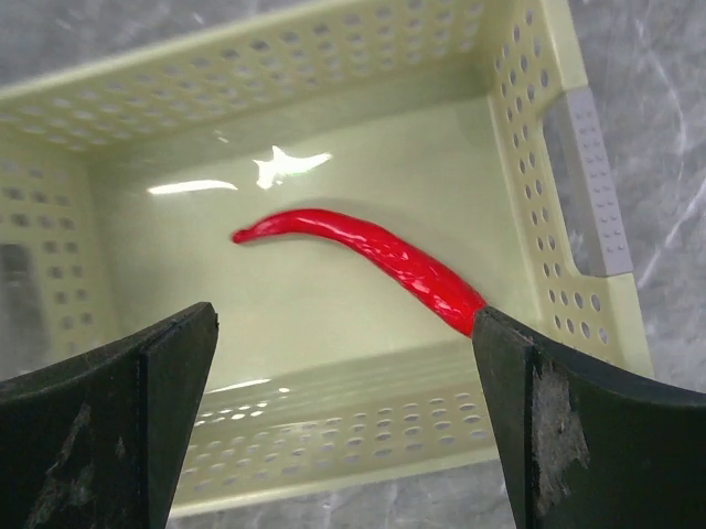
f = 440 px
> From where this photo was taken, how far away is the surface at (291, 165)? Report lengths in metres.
0.269m
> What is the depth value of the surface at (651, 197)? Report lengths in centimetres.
25.4cm
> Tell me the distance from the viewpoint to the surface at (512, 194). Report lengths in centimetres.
25.6cm
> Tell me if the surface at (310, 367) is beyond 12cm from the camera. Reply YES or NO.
YES
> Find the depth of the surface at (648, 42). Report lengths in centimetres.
25.4cm
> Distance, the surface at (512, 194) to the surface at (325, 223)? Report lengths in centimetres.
11.1cm
